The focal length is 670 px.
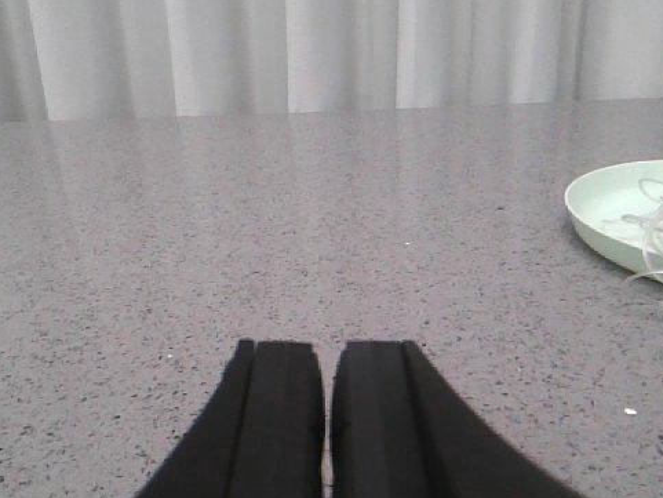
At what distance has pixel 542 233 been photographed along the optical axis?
1.372ft

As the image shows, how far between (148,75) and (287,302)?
52.7cm

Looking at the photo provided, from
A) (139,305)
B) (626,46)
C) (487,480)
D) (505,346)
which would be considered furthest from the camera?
(626,46)

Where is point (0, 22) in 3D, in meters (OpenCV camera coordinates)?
(-0.373, -0.255, 0.762)

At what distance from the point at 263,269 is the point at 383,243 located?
7.8cm

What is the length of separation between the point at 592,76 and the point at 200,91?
457 millimetres

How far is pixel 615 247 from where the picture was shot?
360mm

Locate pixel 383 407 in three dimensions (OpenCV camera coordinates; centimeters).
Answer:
(0.7, 2.3, 9.7)

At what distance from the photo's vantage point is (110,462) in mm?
246

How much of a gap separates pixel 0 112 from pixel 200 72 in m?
0.244

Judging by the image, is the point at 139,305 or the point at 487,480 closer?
the point at 487,480

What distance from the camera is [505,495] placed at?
0.235 feet

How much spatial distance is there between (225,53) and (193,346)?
548 mm

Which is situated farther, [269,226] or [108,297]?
[269,226]

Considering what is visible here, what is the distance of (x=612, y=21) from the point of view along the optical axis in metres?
0.757

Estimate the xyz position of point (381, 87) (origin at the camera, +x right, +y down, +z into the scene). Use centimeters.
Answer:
(5.9, -19.1, 79.6)

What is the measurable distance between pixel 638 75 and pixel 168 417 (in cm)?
69.7

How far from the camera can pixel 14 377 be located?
299mm

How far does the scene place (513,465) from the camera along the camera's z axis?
77 millimetres

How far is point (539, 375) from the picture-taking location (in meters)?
0.282

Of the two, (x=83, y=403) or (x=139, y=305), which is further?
(x=139, y=305)

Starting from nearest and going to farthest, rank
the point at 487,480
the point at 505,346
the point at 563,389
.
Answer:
the point at 487,480
the point at 563,389
the point at 505,346

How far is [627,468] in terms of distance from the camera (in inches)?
9.10
